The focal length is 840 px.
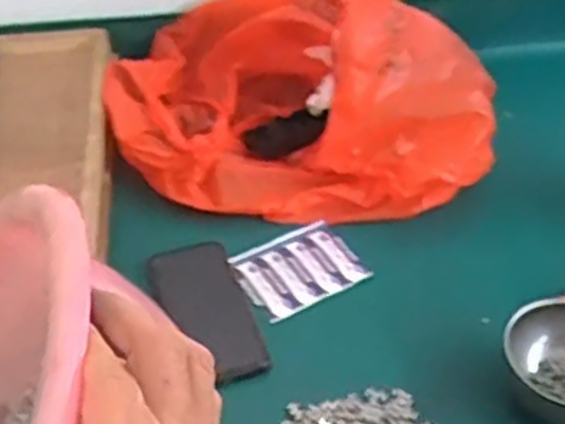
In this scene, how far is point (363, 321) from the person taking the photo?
29.58 inches

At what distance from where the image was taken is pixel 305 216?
854 mm

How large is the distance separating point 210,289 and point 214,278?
0.60 inches

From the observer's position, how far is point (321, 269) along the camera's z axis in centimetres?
81.7

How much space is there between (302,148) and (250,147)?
0.057 m

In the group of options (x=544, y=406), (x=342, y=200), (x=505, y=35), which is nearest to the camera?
(x=544, y=406)

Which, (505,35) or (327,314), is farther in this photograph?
(505,35)

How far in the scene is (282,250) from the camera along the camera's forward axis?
833 mm

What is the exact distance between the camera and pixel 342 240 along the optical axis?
84.0 centimetres

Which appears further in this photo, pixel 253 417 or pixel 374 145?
pixel 374 145

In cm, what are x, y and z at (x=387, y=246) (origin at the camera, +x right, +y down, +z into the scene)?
(10.1, 3.3, 80.8)

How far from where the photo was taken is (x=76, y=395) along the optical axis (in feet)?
0.961

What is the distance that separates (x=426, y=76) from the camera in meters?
0.805

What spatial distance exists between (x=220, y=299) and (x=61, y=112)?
0.979 feet

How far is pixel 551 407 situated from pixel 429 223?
226mm

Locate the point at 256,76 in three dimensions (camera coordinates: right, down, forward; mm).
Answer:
(-30, -157, 981)

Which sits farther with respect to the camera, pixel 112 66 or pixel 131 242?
pixel 112 66

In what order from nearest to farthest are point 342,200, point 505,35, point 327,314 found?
point 327,314 → point 342,200 → point 505,35

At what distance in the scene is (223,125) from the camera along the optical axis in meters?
0.891

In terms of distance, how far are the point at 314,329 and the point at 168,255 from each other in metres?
0.167

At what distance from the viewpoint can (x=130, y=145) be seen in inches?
34.07

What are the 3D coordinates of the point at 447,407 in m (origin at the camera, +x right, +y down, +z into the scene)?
(0.136, 0.161, 0.691)

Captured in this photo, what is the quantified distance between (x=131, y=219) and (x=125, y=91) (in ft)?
0.546
